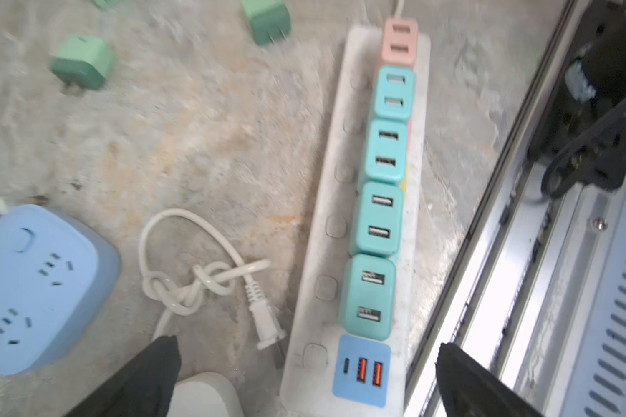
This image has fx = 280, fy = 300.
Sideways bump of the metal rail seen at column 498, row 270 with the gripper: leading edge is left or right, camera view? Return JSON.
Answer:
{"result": "right"}
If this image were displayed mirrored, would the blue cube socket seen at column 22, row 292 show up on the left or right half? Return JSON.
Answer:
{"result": "right"}
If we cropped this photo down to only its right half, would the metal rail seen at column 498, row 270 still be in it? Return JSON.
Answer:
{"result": "yes"}
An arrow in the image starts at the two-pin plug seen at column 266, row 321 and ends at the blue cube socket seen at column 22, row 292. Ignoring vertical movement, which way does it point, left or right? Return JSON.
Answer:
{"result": "left"}
